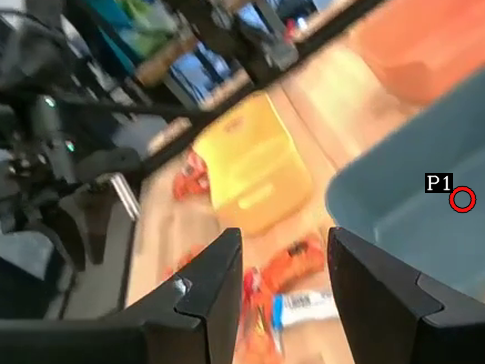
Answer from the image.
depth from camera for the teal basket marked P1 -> ~0.328 meters.
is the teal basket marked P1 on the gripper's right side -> Yep.
